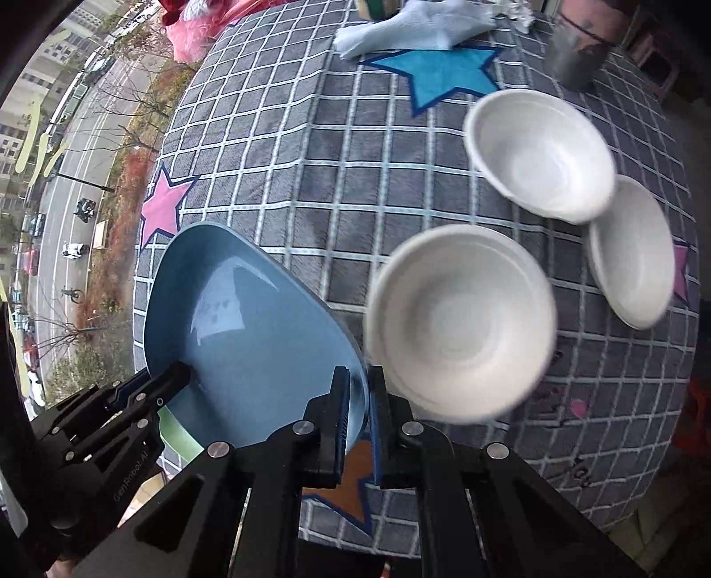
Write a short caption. A black gripper reaches over a checked cloth with white bowls and a blue dish, beside a view of a street.
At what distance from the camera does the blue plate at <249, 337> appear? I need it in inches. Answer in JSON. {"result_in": 5.4}
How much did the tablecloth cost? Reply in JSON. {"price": null, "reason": "A photo can't show what the tablecloth cost."}
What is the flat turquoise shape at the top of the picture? It's a star printed on the cloth.
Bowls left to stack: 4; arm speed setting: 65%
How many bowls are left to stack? There are 4 bowls left to stack.
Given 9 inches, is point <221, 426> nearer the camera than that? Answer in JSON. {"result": true}
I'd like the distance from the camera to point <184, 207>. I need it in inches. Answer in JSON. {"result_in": 10.0}
